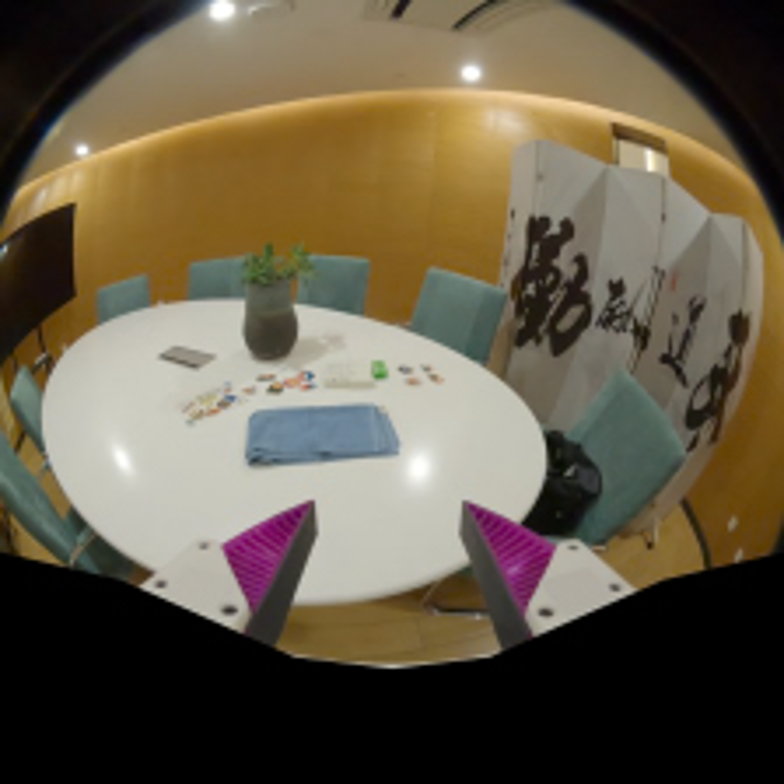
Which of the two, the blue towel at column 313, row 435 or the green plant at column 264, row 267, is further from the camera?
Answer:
The green plant, by depth.
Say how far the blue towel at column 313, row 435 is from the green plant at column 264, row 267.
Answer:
I'd say 55.3 centimetres.
